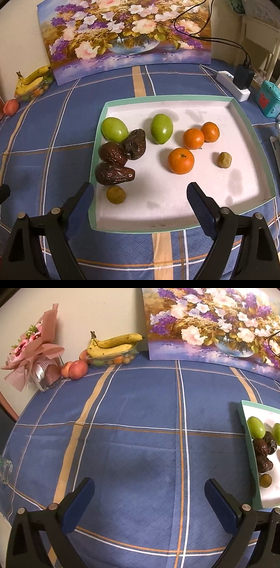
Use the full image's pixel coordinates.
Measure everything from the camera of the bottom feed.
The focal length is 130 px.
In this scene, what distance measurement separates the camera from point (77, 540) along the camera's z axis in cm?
14.1

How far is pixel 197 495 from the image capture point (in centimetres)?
16.6

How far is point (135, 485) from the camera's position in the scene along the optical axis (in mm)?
191

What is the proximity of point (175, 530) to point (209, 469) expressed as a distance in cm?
11.0

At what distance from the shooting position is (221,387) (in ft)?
0.946

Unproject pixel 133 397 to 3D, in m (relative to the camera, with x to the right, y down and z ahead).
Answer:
(-0.015, -0.071, 0.305)

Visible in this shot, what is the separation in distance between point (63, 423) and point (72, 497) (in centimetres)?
28.2

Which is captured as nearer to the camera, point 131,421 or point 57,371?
point 131,421

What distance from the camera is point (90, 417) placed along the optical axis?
29.1 centimetres

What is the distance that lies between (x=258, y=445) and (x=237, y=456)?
47 millimetres

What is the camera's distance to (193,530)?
0.443 feet

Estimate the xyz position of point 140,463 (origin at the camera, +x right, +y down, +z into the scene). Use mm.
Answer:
(1, 58, 211)

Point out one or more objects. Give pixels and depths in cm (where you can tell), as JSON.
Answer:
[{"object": "tray", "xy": [246, 424], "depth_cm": 18.9}, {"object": "flower painting", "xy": [215, 324]}, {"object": "pink bouquet", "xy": [32, 350]}]

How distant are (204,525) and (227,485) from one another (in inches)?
2.88

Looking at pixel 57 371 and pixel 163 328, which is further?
pixel 57 371

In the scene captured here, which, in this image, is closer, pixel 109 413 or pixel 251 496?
pixel 251 496

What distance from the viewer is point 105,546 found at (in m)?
0.134

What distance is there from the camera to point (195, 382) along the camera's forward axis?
0.309 metres
